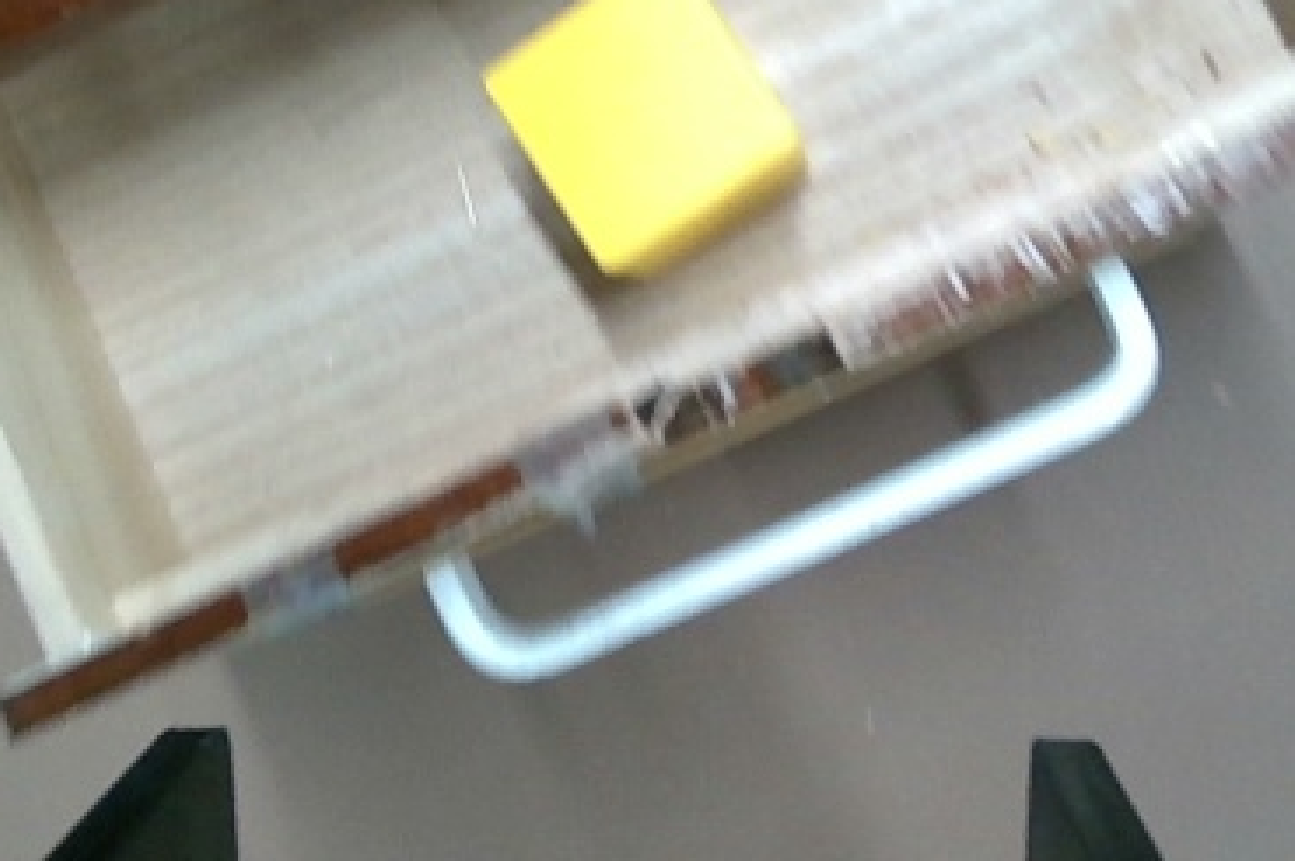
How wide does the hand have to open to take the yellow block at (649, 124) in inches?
1.9
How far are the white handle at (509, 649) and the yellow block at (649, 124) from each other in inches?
4.6
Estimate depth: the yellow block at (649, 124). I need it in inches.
11.0
